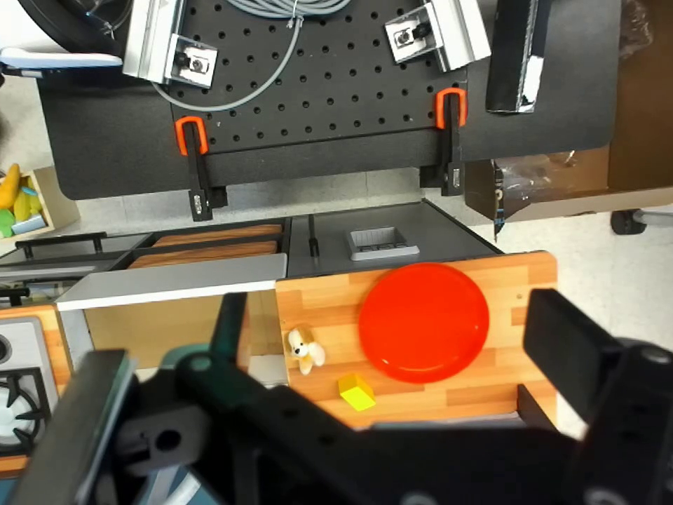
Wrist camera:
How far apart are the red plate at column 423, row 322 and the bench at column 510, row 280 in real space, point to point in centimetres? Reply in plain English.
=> A string stretched from the red plate at column 423, row 322 to the bench at column 510, row 280 would measure 13 centimeters.
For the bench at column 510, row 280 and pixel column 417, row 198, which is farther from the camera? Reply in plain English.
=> Comparing how far the bench at column 510, row 280 and pixel column 417, row 198 are from the camera, the farther is pixel column 417, row 198.
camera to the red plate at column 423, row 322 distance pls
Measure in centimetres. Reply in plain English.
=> The red plate at column 423, row 322 has a depth from the camera of 73 centimeters.
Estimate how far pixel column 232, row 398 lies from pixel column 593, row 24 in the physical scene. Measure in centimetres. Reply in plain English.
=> The straight-line distance between pixel column 593, row 24 and pixel column 232, row 398 is 64 centimeters.
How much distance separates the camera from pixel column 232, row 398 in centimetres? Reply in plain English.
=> From the viewpoint of this photo, pixel column 232, row 398 is 10 centimeters away.
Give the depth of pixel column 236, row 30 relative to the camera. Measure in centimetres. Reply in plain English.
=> The camera depth at pixel column 236, row 30 is 54 centimeters.
